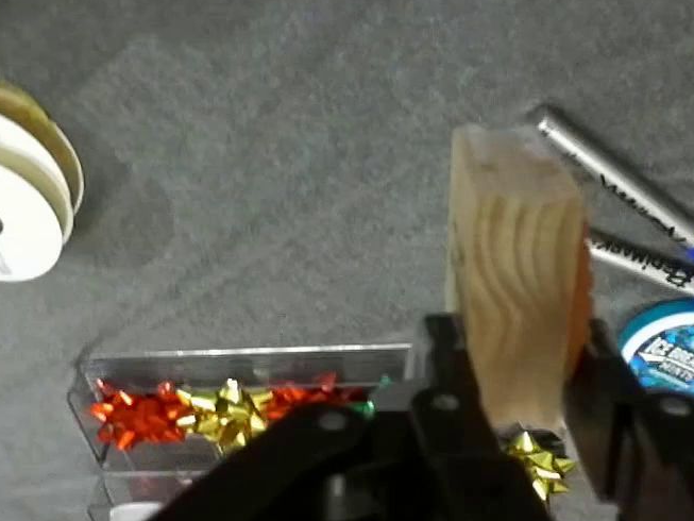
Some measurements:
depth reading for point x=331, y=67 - 40.3 cm
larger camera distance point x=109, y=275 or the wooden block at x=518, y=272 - point x=109, y=275
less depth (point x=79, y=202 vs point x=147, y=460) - point x=79, y=202
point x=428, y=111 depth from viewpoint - 41.2 cm
